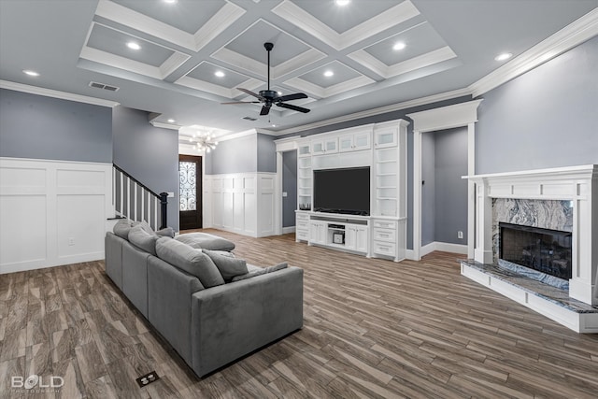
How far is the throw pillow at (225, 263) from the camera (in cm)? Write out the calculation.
Endpoints: (203, 249), (229, 281)
Real size ≈ 33.2 cm
Size in the image = √((229 − 203)² + (281 − 249)²) = 41 px
Focal length ≈ 290 px
Distance = focal length × real size ÷ size in the image = 290 × 33.2 ÷ 41 = 234.8 cm
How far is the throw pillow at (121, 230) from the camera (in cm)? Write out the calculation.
Endpoints: (126, 218), (119, 237)
Real size ≈ 26.5 cm
Size in the image = √((126 − 119)² + (237 − 218)²) = 20 px
Distance = focal length × real size ÷ size in the image = 290 × 26.5 ÷ 20 = 384.2 cm
